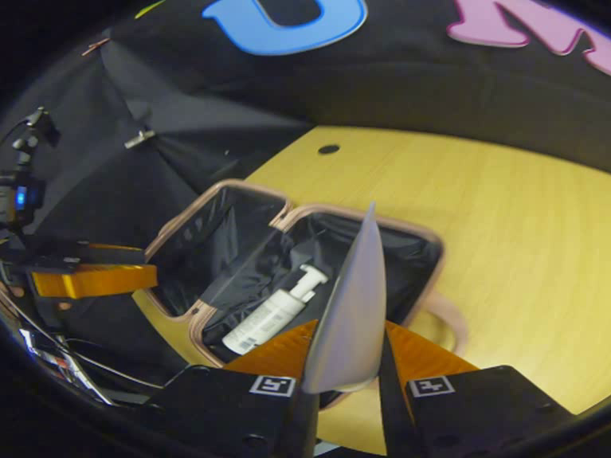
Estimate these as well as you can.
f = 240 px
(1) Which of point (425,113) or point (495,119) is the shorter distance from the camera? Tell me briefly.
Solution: Looks like point (495,119).
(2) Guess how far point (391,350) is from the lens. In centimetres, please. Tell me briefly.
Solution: That's 9.7 centimeters.
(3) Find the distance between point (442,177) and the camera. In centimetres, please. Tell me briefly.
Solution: It's roughly 38.1 centimeters from the lens.
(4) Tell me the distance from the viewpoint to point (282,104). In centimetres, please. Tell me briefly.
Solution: It's about 57.1 centimeters away.
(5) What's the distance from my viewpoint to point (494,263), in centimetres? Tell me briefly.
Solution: Approximately 24.7 centimeters.
